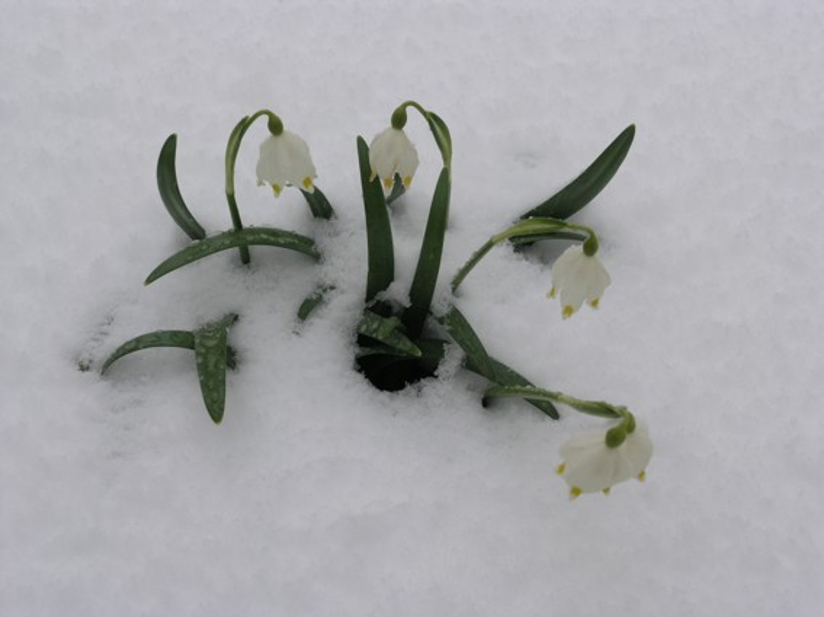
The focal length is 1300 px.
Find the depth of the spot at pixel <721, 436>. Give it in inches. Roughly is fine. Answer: 18 in.
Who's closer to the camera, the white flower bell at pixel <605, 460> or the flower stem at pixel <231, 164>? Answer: The white flower bell.
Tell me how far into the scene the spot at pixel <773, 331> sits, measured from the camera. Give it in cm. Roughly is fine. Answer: 49 cm.
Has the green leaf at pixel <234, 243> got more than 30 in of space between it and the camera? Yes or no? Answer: No.
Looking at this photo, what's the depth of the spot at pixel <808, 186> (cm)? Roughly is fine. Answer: 54 cm.
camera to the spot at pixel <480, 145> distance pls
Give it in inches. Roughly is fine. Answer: 21 in.
